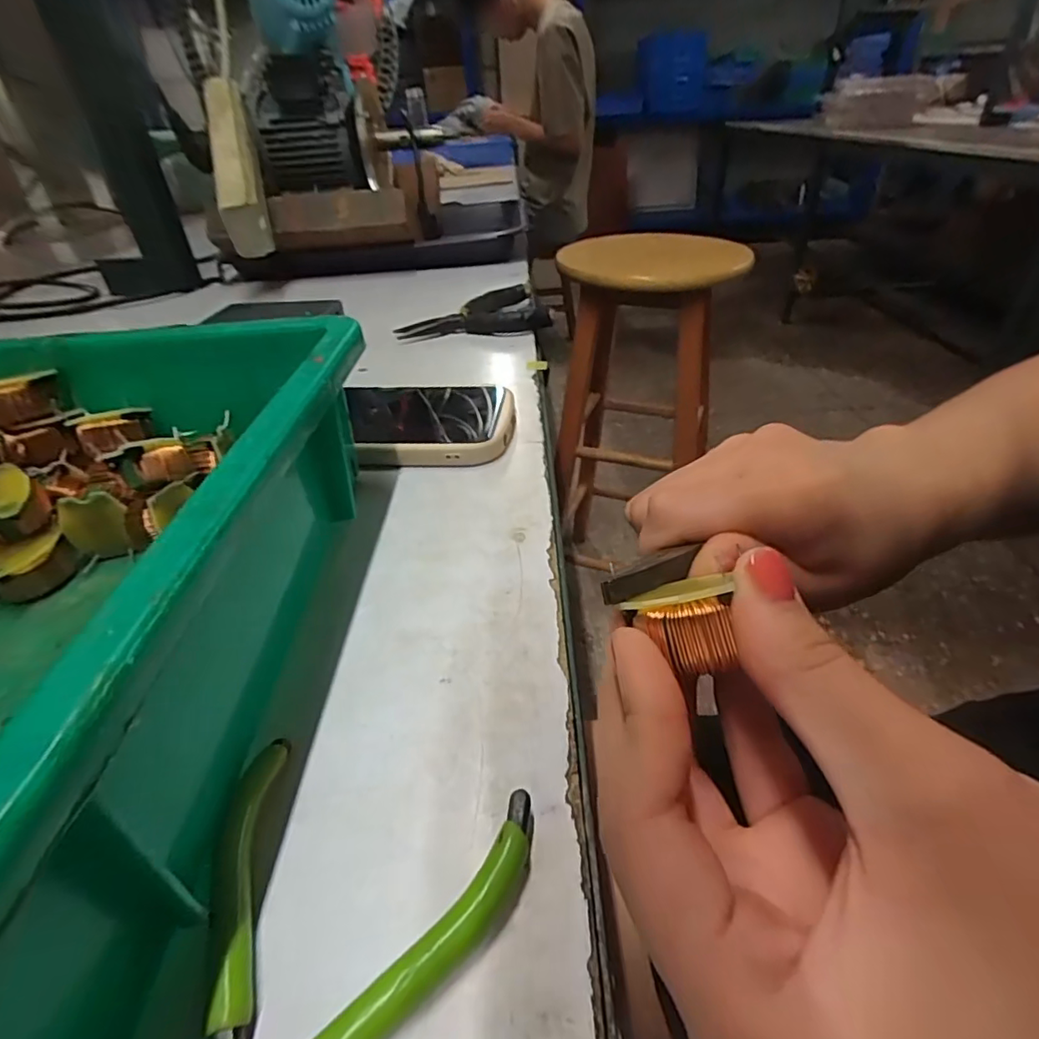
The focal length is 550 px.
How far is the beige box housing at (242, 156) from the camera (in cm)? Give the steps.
Edges: (217, 76), (252, 259)
True size ≈ 18.8 cm
Apparent size = √((252 − 217)² + (259 − 76)²) = 186 px
Distance = focal length × true size ÷ apparent size = 550 × 18.8 ÷ 186 = 55.6 cm
